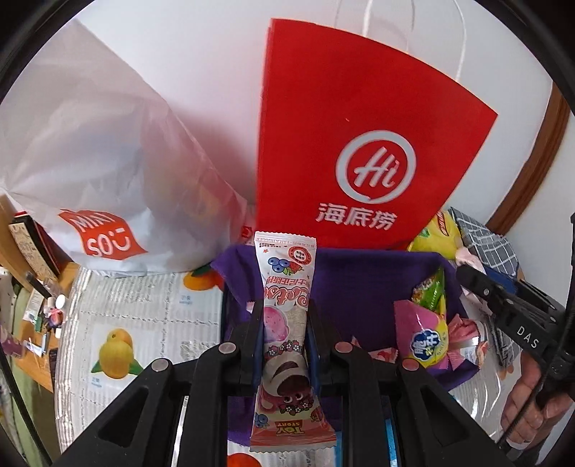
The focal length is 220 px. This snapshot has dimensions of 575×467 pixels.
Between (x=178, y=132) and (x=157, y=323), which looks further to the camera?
(x=157, y=323)

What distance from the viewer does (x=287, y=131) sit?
0.158 meters

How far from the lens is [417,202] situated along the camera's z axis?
21.9 cm

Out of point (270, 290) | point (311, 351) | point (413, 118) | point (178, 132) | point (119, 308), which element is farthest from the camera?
point (119, 308)

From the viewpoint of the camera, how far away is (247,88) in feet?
0.709

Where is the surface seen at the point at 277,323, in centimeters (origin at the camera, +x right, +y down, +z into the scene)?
(-0.3, 3.4, 9.8)

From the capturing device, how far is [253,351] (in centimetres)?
7.7

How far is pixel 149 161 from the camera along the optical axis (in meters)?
0.135

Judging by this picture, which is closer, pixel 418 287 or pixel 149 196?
pixel 149 196

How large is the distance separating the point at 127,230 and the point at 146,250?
0.104 ft

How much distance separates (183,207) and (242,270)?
0.101m

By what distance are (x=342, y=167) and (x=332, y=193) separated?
0.033 metres

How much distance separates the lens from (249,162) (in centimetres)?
30.2

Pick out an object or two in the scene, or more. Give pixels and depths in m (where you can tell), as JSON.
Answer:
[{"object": "purple cloth", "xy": [359, 283], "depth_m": 0.285}, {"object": "white Miniso plastic bag", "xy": [96, 172]}, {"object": "fruit-print tablecloth", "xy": [136, 316], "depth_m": 0.219}]

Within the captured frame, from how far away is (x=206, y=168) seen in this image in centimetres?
21.5

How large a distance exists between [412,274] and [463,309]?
107 mm

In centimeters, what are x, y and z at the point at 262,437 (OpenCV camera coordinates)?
(-0.9, 8.1, 7.0)

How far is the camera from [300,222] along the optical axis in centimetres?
24.7
